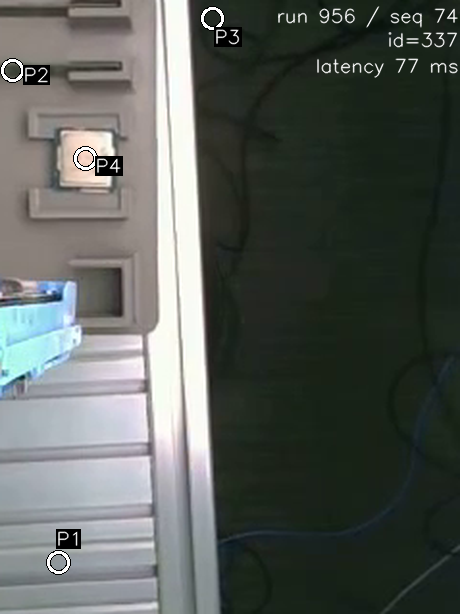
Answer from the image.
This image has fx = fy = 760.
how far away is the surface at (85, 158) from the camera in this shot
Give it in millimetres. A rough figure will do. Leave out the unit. 443
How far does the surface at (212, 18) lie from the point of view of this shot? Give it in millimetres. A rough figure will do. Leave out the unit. 1271
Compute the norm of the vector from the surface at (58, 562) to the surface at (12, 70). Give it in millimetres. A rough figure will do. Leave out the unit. 305
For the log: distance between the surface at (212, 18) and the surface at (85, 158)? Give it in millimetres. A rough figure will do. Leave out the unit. 922
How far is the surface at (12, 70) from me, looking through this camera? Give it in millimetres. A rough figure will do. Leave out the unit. 441
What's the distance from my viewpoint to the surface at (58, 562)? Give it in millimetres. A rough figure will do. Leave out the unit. 480
